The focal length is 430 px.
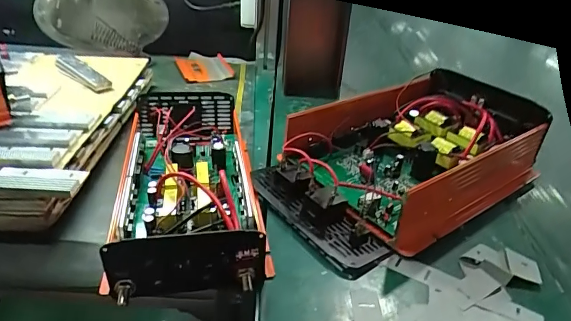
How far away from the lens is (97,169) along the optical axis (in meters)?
0.530

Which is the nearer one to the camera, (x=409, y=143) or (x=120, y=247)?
(x=120, y=247)

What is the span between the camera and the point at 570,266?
0.458 metres

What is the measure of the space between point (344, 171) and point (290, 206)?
98mm

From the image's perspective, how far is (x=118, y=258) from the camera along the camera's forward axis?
1.124ft

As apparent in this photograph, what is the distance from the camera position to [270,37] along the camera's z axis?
0.844m

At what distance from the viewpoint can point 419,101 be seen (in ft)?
2.013

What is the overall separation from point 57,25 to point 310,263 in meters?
0.594

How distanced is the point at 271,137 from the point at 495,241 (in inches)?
12.61

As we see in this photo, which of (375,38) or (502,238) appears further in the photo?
(375,38)

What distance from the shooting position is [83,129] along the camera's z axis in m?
0.496

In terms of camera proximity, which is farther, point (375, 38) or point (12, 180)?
point (375, 38)

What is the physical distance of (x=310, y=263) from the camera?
420 millimetres

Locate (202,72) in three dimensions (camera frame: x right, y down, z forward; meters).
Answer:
(-0.150, -0.159, 0.778)

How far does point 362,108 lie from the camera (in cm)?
58.4

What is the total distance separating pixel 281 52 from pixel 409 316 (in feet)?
2.010

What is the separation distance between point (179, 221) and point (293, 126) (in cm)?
20.6

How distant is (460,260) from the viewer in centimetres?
43.6

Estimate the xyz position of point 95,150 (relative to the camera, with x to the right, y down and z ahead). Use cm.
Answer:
(-23.4, -1.2, 53.1)

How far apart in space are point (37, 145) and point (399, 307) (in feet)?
1.348

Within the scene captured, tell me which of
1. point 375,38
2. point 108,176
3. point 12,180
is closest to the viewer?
point 12,180

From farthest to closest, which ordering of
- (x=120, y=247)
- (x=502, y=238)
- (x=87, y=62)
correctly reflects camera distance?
1. (x=87, y=62)
2. (x=502, y=238)
3. (x=120, y=247)

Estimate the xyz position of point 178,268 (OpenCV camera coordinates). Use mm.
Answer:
(-92, 93, 370)
